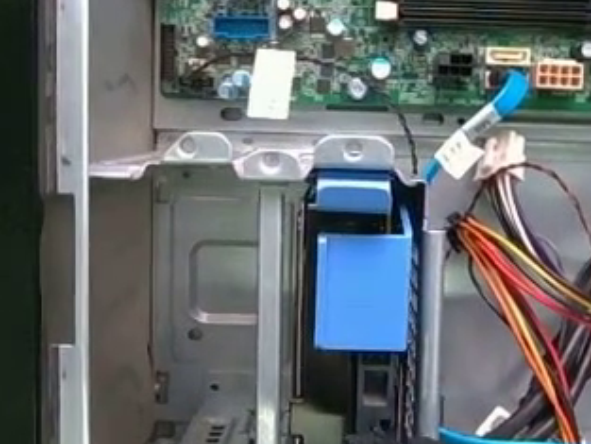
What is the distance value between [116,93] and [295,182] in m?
0.117

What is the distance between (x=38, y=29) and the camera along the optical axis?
0.149m

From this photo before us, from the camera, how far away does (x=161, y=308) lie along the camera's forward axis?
1.083 feet

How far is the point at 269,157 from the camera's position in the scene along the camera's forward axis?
16.6 centimetres

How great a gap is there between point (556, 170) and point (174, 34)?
0.167 m

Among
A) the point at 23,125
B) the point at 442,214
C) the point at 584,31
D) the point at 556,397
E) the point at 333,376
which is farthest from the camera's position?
the point at 442,214

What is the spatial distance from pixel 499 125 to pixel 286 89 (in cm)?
11.1

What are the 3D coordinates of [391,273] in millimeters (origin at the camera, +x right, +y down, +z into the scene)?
(22, 11, 167)

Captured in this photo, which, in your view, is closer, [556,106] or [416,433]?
[416,433]

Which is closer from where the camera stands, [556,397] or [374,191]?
[374,191]

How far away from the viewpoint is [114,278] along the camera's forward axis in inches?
10.54

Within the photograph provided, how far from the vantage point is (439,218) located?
0.312 m

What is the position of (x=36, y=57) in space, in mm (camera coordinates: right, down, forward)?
(-51, -33, 149)

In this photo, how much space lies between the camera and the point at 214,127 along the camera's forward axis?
12.26 inches

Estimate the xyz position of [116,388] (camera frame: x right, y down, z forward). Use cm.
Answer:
(-6.2, 5.7, 26.7)

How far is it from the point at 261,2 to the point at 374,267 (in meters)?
0.165

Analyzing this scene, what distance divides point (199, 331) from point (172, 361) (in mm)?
17

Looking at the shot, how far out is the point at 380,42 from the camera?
0.969 feet

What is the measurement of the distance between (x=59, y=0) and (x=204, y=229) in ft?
0.588

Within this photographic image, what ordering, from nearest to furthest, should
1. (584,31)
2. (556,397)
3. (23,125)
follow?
(23,125) < (556,397) < (584,31)

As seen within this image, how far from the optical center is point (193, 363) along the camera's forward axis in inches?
13.08

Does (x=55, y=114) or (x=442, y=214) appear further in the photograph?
(x=442, y=214)

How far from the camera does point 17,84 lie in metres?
0.150
